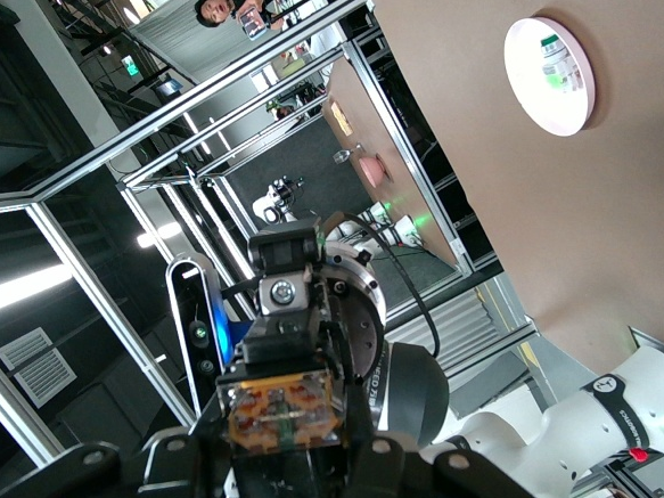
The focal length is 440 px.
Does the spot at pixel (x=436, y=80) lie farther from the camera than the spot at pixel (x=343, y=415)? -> yes
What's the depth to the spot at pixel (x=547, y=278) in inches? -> about 44.0 in
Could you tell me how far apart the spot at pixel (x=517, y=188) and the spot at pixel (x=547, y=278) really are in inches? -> about 10.8 in
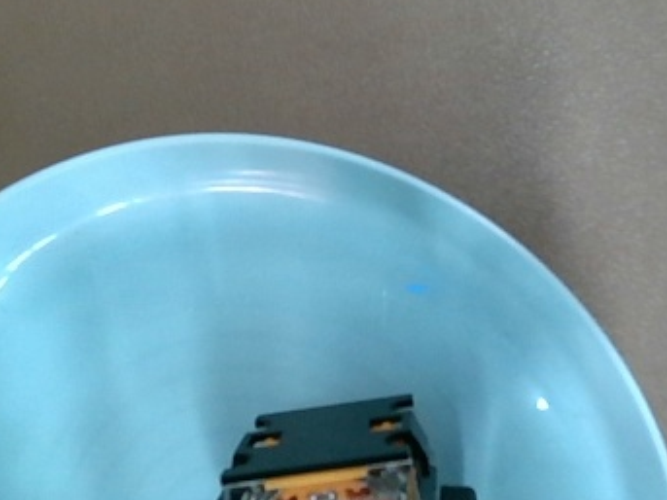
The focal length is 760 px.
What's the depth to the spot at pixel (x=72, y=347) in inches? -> about 6.8 in
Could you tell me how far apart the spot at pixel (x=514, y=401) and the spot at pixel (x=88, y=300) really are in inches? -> about 3.7 in
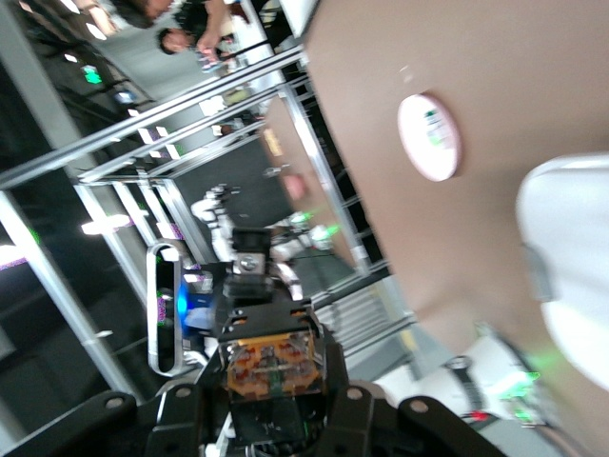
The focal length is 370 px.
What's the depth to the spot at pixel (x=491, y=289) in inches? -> about 32.3 in
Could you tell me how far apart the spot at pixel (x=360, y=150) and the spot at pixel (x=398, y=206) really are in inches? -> about 9.2 in
